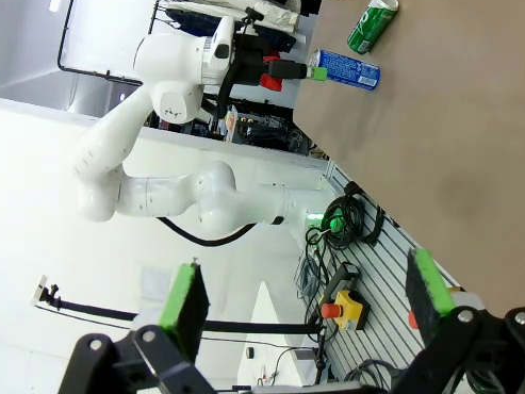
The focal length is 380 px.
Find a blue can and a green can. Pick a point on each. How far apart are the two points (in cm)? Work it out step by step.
Blue can: pixel (350, 71), depth ~ 70.9 cm
Green can: pixel (383, 5), depth ~ 68.8 cm
Gap in the image plane ~ 14.2 cm
Depth gap = 70.9 - 68.8 = 2.1 cm
Distance = sqrt(gap in the image plane**2 + depth gap**2) = sqrt(14.2**2 + 2.1**2) = 14.4 cm
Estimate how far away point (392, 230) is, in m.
0.844
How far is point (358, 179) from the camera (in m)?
0.745
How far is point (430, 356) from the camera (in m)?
0.081
